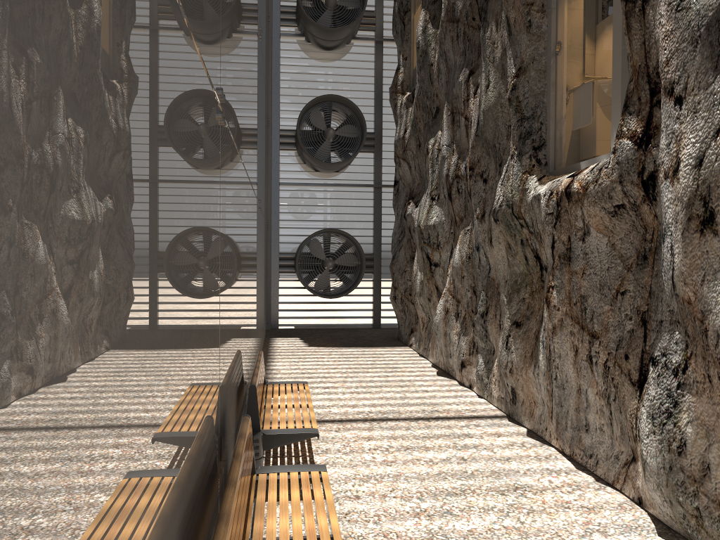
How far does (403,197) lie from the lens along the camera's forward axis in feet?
44.5

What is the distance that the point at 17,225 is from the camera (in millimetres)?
750

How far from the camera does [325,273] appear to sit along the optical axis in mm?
14744

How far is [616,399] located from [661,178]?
172 centimetres

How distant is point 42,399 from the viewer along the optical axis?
0.83m

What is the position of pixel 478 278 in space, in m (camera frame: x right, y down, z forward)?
(1.57, 0.12, 8.27)

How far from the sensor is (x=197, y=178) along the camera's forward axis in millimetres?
2350

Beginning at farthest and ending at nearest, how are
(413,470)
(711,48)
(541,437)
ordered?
(541,437) → (413,470) → (711,48)

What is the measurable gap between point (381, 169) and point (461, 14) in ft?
23.2

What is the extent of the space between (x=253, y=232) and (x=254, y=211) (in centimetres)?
45

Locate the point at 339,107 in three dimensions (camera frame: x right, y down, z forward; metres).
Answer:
(-0.47, -3.79, 14.53)

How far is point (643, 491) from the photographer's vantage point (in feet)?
14.2

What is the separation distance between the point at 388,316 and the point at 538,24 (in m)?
10.3

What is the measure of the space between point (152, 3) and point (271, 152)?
13989 millimetres

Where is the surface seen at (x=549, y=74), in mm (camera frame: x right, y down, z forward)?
(1893, -1950, 6230)

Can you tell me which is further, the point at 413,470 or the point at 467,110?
the point at 467,110

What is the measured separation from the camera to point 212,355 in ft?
9.58

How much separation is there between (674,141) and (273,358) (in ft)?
26.5

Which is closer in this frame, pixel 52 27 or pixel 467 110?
pixel 52 27

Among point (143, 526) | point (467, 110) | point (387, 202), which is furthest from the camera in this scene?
point (387, 202)

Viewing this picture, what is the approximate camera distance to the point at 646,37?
440 centimetres

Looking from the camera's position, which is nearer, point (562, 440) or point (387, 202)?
point (562, 440)

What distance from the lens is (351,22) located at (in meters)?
14.2
